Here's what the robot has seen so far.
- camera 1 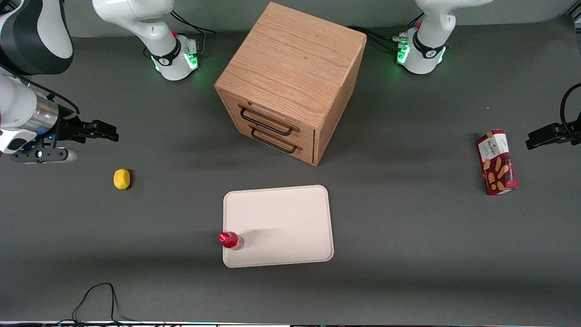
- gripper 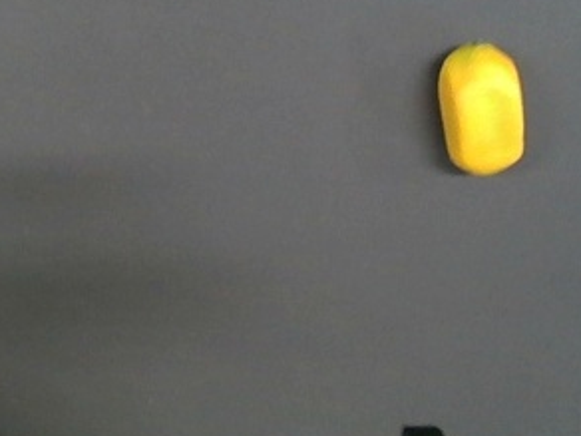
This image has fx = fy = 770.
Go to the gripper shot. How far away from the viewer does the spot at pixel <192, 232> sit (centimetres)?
52.2 centimeters
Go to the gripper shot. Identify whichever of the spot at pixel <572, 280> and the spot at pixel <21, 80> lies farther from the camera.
the spot at pixel <572, 280>
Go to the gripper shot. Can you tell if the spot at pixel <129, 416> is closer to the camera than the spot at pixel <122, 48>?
no
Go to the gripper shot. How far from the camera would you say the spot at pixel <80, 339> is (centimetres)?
54.4 centimeters
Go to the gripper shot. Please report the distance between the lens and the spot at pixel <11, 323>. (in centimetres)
53.6 centimeters
